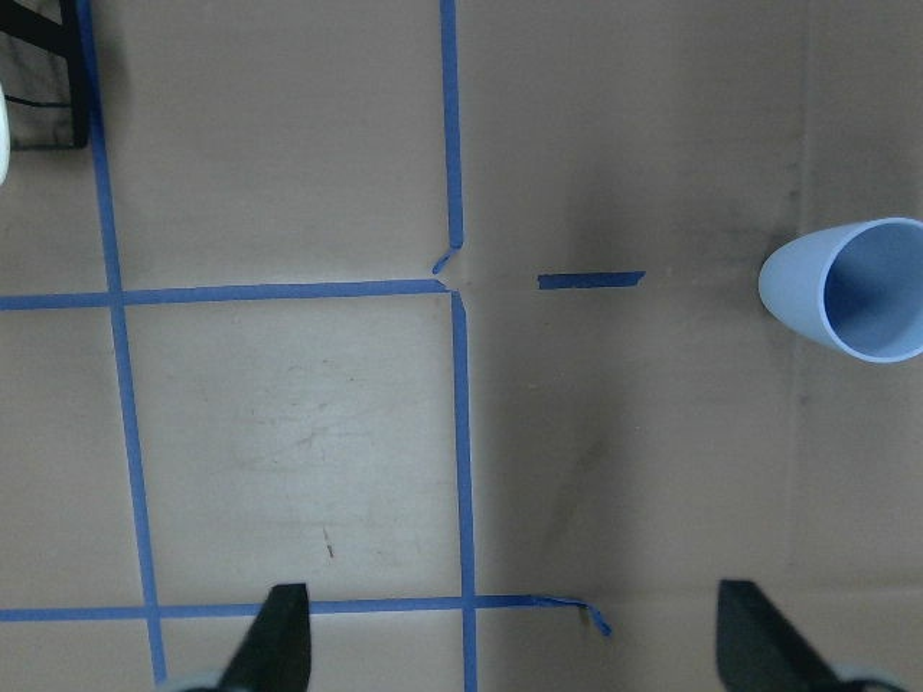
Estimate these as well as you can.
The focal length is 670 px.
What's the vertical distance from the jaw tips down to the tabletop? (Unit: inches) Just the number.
12.6
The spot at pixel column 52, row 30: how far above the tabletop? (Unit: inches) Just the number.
0.7
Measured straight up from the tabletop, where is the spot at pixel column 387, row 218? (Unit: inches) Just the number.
0.0
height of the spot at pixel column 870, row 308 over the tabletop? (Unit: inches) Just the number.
1.5
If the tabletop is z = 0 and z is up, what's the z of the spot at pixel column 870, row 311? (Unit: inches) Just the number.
1.6
